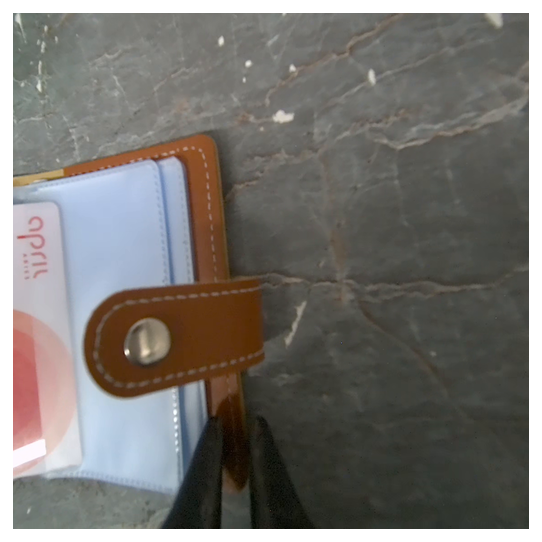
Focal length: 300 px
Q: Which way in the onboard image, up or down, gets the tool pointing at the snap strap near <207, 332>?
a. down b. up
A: b.
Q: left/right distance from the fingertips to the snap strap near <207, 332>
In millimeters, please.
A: 6 millimetres left
